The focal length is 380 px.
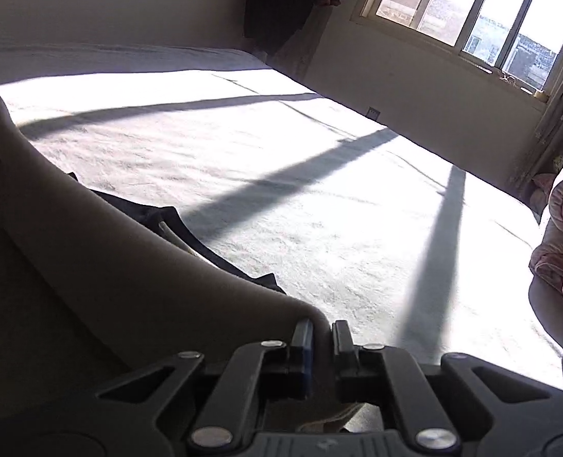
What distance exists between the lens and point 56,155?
484 millimetres

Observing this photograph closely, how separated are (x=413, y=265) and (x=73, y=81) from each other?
2.746ft

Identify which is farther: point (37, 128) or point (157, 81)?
point (157, 81)

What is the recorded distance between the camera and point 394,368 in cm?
8.4

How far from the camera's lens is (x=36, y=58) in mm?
816

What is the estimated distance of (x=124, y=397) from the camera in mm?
74

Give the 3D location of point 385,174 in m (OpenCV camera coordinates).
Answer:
(0.250, -0.132, 0.897)

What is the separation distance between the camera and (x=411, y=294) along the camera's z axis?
1.591ft

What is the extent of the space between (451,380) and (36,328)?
0.873 ft

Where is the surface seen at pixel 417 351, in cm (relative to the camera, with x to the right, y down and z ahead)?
(14.8, 13.7, 38.9)

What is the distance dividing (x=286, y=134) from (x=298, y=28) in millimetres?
1714

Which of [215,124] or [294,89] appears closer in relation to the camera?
[215,124]

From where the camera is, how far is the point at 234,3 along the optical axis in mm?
2201

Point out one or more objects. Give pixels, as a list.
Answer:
- beige garment (124, 248)

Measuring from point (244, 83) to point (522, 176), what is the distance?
1.648 meters

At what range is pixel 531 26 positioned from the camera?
6.074 feet

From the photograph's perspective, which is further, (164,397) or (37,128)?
(37,128)

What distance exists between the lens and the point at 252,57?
1715 mm
